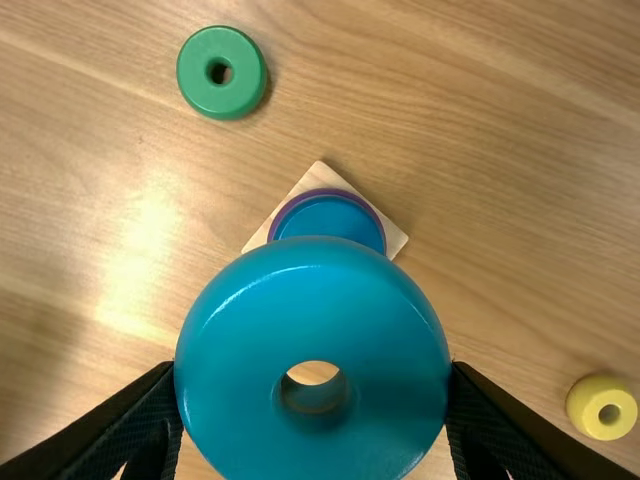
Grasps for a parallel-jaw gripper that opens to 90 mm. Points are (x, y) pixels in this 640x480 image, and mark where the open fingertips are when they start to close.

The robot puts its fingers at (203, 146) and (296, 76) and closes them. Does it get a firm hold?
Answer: No

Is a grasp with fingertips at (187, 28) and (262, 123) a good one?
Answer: Yes

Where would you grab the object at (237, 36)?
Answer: [[178, 114], [271, 41]]

